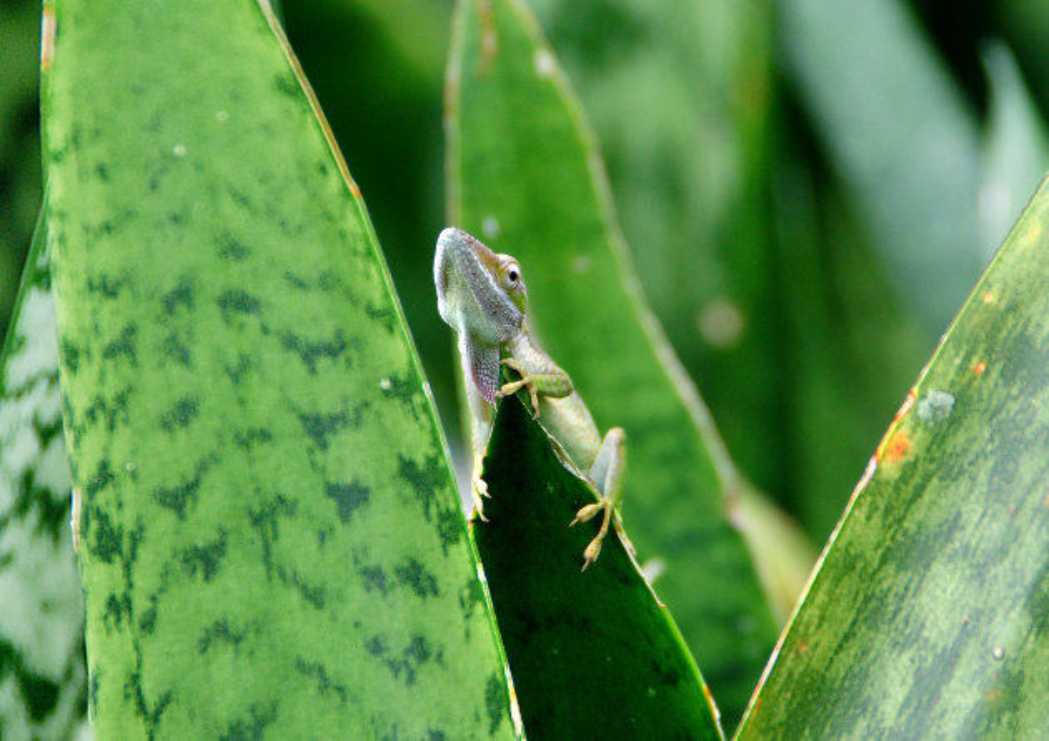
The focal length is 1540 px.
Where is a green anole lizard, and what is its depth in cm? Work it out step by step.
Pixel: (513, 345)
Endpoints: (440, 235), (623, 542)
Apparent span = sqrt((623 - 440)^2 + (542 - 235)^2) = 357 px
Real span: about 5.0 cm
Depth = focal length * real span / apparent span = 1540 * 5.0 / 357 = 21.6 cm
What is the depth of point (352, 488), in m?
0.140
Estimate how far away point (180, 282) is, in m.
0.140
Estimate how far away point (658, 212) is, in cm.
27.2
